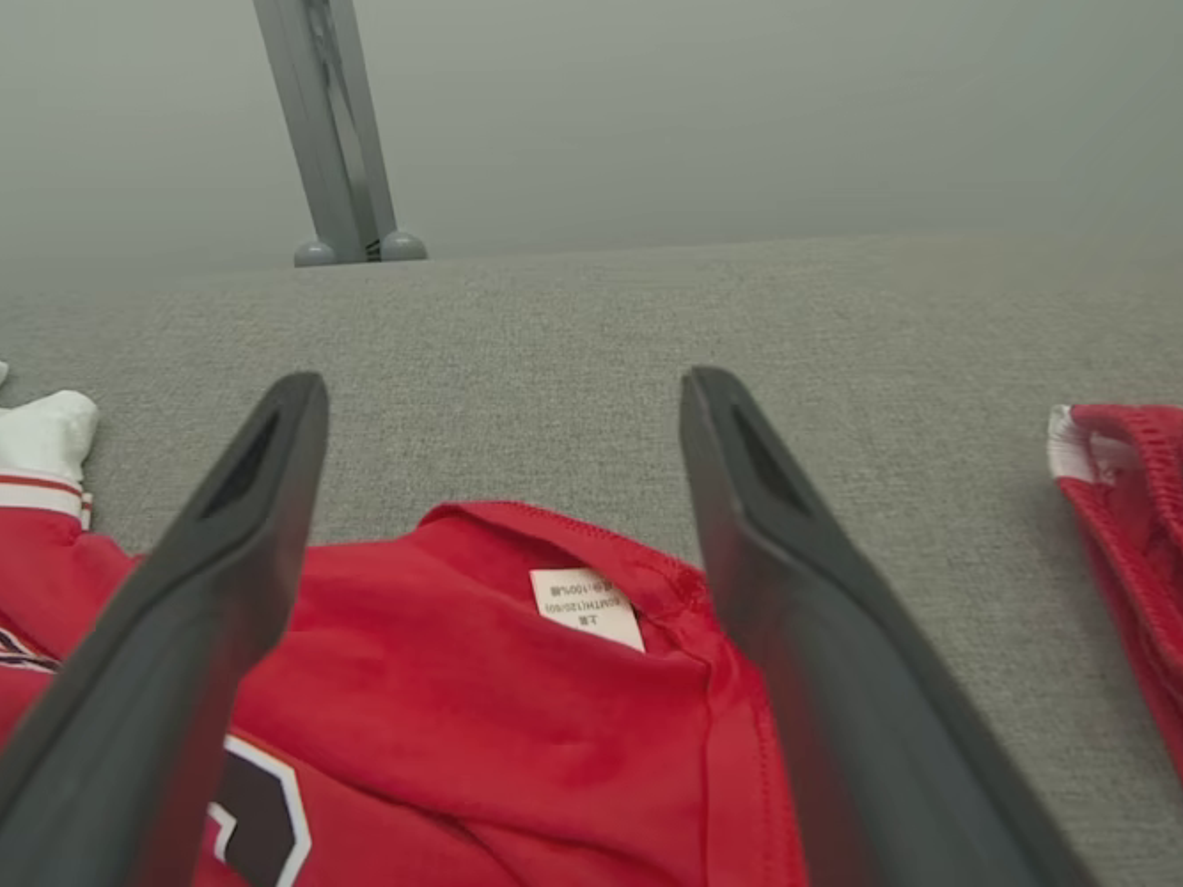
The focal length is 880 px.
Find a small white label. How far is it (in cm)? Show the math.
Location: (575, 596)
Edges: (531, 581), (635, 617)
Size in pixels = sqrt((635 - 531)^2 + (617 - 581)^2) = 110 px
Actual size ≈ 2.9 cm
Distance from the camera = focal length * actual size / size in pixels = 880 * 2.9 / 110 = 23.2 cm
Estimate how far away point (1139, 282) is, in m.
0.37
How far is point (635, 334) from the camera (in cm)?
36.4
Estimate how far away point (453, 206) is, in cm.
74.7
